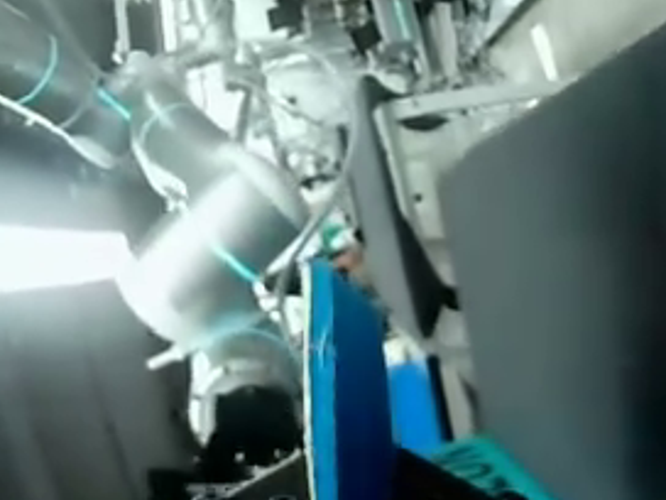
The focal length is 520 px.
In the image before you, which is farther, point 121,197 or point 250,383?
point 121,197

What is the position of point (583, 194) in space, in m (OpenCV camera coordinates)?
(0.152, -0.035, 0.289)

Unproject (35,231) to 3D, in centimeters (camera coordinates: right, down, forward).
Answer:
(-137.8, -9.5, 211.7)

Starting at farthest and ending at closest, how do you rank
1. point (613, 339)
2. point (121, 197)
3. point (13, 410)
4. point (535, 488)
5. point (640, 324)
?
point (121, 197), point (13, 410), point (535, 488), point (613, 339), point (640, 324)

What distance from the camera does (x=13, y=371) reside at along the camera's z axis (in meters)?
2.742

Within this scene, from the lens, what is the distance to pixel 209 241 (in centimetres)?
41.1

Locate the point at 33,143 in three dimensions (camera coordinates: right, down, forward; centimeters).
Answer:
(-207.6, -74.6, 310.2)

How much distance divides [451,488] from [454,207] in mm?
556

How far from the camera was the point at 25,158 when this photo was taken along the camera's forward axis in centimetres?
302.0

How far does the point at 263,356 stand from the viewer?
0.411 m

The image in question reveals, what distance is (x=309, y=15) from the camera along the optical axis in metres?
3.471

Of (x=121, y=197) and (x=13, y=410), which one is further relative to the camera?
(x=121, y=197)

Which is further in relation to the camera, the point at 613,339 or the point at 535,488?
the point at 535,488

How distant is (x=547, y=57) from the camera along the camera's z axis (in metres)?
1.620

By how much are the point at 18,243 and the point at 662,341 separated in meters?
2.323

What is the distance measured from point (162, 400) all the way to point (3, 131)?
117.98 inches

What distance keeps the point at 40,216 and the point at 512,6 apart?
122.99 inches

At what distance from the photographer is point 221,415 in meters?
0.326

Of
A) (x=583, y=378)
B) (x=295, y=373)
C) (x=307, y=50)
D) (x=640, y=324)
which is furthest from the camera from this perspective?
(x=307, y=50)

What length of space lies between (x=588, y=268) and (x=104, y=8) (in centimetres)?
499.9

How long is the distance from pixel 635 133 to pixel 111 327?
445.6 centimetres

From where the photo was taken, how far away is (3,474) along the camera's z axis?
94.80 inches

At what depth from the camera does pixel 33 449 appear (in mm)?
2758
